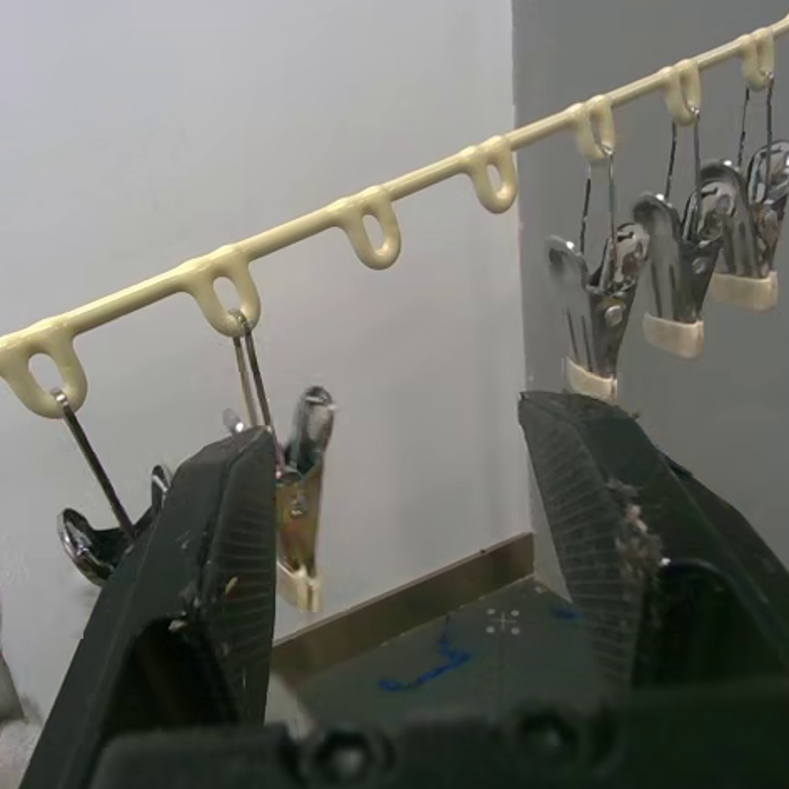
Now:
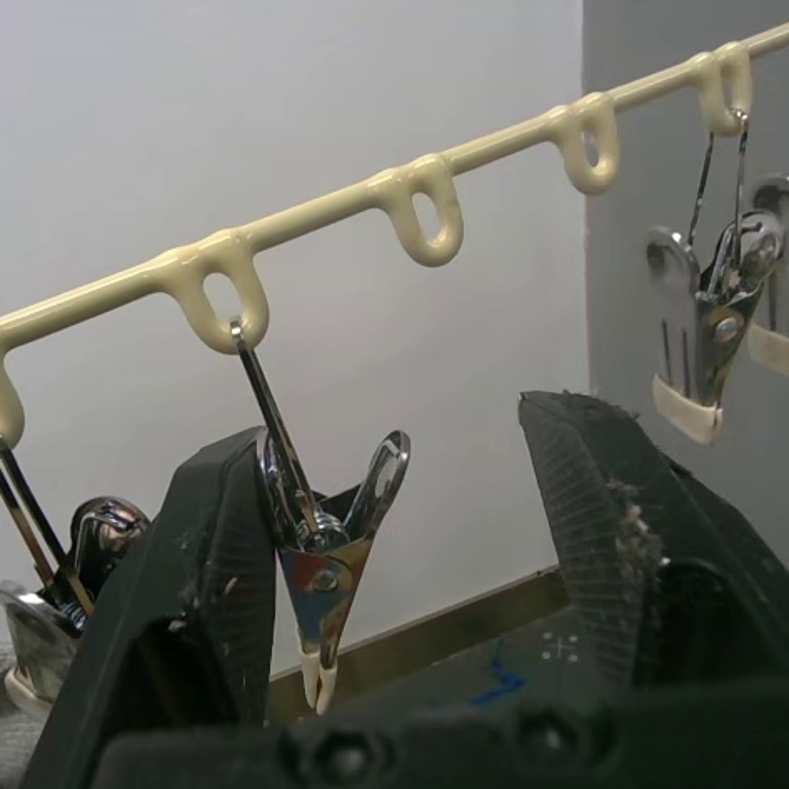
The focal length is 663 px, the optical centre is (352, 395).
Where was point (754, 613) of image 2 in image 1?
on the gripper
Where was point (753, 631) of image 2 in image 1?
on the gripper
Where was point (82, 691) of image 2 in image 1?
on the gripper
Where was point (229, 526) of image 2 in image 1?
on the gripper
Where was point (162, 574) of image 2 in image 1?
on the gripper
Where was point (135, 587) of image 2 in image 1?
on the gripper
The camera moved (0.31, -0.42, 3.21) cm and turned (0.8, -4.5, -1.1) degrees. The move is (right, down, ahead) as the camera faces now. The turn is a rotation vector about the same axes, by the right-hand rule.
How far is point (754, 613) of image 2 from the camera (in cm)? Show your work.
In image 1: it moves with the camera, so can't triangulate
Estimated depth ~ 6.2 cm
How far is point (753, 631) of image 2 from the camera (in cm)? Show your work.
In image 1: it moves with the camera, so can't triangulate
Estimated depth ~ 6.2 cm
